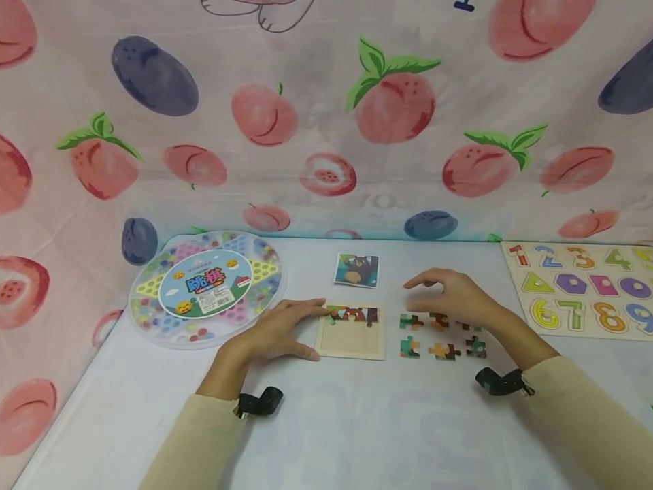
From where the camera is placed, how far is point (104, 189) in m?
0.559

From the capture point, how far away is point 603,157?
472 mm

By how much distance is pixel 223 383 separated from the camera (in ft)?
1.349

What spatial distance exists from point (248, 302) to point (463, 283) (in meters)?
0.358

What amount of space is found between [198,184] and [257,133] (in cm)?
18.2

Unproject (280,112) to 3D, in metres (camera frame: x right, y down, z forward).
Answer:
(-0.062, -0.203, 0.456)

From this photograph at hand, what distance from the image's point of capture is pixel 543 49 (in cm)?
36.1

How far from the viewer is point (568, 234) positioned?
0.617m

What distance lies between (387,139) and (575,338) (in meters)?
0.459

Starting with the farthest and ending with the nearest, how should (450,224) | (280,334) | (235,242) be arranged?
(235,242) → (450,224) → (280,334)

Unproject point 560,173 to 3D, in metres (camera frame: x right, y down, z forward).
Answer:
(0.371, -0.125, 0.501)

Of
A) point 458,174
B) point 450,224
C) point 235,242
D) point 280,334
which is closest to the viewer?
point 280,334

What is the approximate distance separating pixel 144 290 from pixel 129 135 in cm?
29.8

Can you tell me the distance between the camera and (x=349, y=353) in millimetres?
514

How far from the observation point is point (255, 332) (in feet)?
1.469

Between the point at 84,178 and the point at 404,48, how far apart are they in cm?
50.5

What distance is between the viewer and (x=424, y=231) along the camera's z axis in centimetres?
64.9

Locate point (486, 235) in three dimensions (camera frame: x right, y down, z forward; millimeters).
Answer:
(326, -22, 652)

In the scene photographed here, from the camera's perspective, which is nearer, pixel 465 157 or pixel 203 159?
pixel 465 157

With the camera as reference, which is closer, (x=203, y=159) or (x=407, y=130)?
(x=407, y=130)

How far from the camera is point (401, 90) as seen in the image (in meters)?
0.418

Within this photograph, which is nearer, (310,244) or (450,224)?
(450,224)

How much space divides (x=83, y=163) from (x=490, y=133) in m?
0.609
